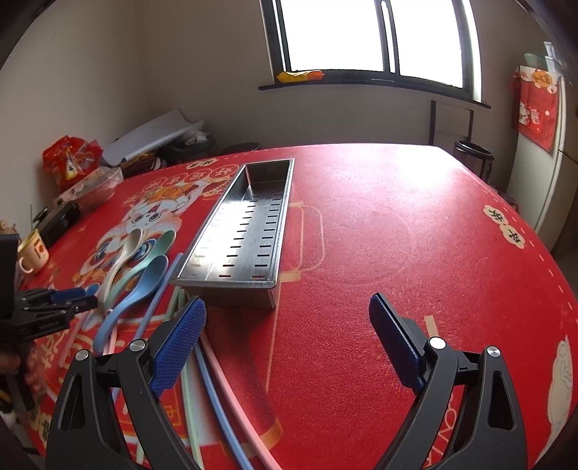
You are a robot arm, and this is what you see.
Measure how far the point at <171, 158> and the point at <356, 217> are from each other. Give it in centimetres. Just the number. 105.2
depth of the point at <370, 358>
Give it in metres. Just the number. 0.144
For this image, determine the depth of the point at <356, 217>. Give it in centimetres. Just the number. 28.6
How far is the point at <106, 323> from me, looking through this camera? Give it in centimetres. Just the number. 16.7
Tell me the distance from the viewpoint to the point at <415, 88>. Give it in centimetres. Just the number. 91.8
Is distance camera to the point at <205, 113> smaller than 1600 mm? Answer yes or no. Yes
